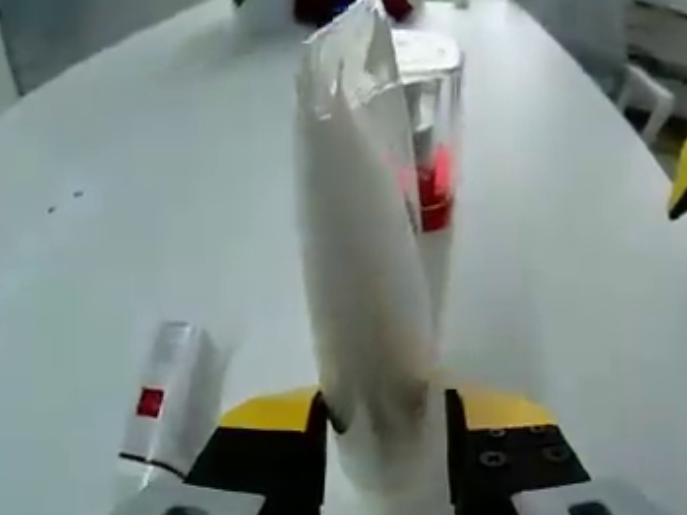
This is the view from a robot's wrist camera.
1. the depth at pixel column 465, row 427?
about 8.7 cm
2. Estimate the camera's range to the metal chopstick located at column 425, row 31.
I don't see the metal chopstick anywhere in the frame.
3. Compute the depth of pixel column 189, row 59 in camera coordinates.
about 69.0 cm
